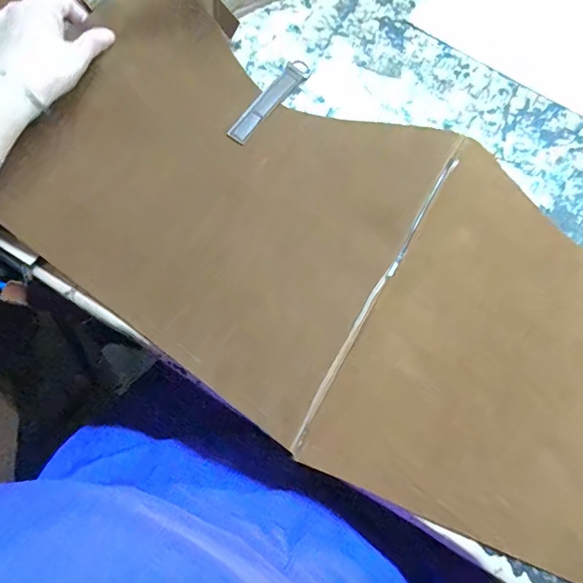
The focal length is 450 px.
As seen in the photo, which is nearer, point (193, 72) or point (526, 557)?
point (526, 557)

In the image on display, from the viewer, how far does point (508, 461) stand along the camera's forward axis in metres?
0.350

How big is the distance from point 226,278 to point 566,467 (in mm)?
307

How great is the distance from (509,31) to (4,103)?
48.6cm

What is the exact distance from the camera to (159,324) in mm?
375

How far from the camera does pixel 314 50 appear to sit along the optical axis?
45.8cm

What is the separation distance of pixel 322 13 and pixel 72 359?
49.5 centimetres

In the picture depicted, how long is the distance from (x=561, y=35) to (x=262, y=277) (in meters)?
0.413

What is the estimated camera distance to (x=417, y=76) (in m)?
0.449

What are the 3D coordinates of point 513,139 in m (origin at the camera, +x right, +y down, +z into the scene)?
(0.210, -0.144, 0.429)

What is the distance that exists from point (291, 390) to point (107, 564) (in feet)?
0.610

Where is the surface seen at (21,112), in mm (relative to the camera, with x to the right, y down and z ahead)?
(-223, -148, 376)

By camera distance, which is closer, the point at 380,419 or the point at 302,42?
the point at 380,419

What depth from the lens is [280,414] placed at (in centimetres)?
35.4

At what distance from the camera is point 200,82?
43.4 centimetres

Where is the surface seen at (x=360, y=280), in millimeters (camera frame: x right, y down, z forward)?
(58, -9, 381)

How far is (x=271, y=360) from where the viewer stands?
368 millimetres

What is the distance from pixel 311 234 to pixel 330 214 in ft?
0.083

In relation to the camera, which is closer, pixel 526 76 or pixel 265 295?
pixel 265 295

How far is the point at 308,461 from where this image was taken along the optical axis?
1.117 ft

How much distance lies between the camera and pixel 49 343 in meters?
0.554
